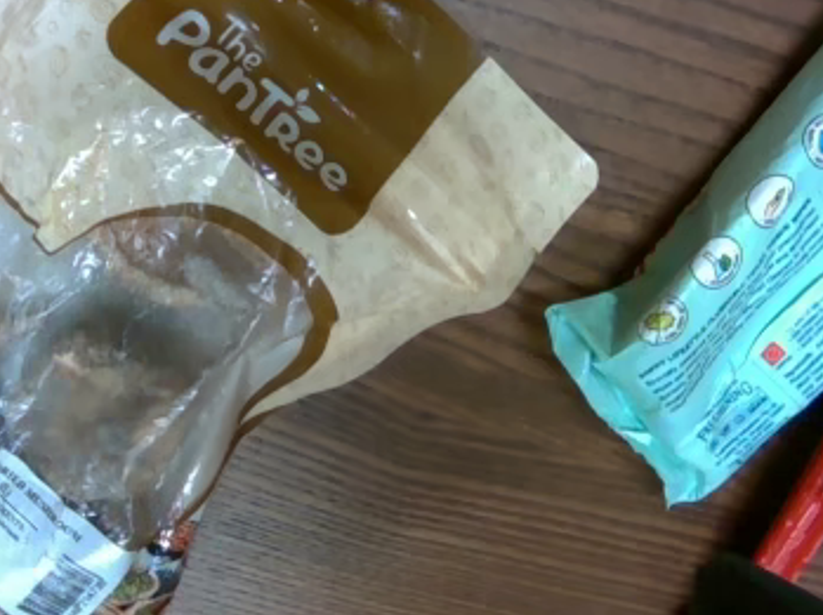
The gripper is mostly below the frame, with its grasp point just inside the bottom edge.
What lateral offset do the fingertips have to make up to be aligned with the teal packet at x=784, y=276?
Close to 11.6cm to the right.
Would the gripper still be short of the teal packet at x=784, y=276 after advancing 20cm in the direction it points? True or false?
false
